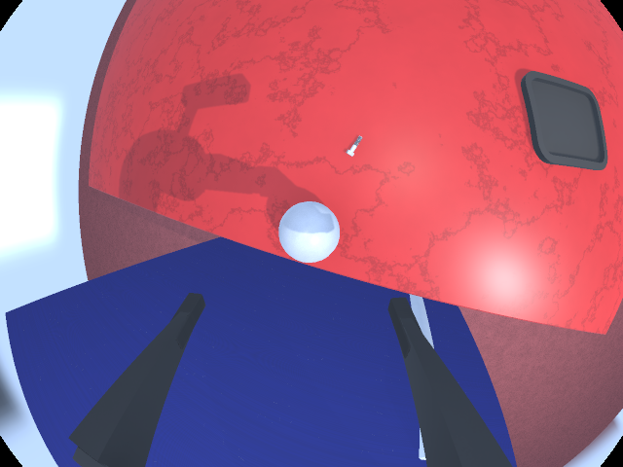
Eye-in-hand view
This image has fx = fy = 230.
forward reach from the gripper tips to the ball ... 7.4 cm
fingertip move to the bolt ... right by 4.5 cm / up by 6.7 cm / forward by 12.5 cm
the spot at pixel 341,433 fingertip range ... 34.8 cm
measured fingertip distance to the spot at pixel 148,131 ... 37.4 cm
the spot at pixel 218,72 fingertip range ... 29.1 cm
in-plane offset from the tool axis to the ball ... right by 0.6 cm / up by 0.7 cm
